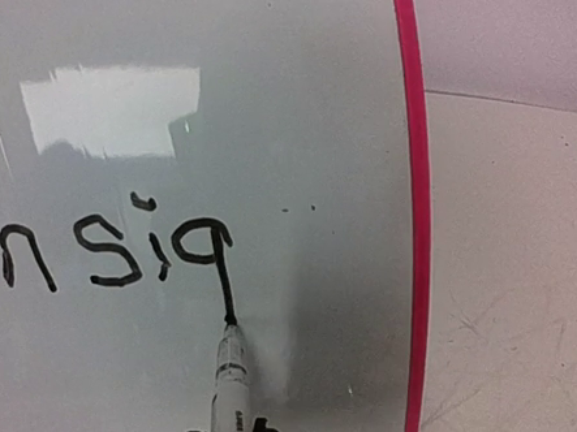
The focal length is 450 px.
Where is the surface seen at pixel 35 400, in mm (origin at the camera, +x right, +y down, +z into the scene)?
(-96, 72, 145)

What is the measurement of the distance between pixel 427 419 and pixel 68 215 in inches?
8.73

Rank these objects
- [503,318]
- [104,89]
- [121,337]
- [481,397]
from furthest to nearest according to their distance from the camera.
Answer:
[503,318]
[481,397]
[121,337]
[104,89]

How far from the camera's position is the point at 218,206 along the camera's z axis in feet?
0.43

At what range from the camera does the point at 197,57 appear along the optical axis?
0.393 ft

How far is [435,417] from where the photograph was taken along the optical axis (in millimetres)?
238

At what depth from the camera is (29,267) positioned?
130mm

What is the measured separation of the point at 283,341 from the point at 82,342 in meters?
0.07

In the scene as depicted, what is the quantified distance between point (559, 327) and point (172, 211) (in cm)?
28.1

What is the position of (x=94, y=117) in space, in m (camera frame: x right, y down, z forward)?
(-0.056, -0.029, 0.121)

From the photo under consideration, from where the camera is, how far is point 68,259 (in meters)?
0.13

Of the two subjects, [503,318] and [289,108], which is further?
[503,318]

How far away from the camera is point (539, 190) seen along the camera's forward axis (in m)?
0.37

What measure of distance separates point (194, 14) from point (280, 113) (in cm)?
3.8

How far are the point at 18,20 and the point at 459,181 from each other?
14.14 inches

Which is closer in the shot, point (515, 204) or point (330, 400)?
point (330, 400)

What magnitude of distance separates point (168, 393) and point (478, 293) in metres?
0.23

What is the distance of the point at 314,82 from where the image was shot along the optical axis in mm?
125

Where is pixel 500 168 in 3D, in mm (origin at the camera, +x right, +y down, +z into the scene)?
(203, -45, 396)

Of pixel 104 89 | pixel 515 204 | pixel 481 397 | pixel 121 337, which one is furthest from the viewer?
pixel 515 204

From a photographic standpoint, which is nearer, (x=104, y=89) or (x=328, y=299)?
(x=104, y=89)

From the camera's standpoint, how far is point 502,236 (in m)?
0.34

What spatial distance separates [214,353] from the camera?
0.15 metres
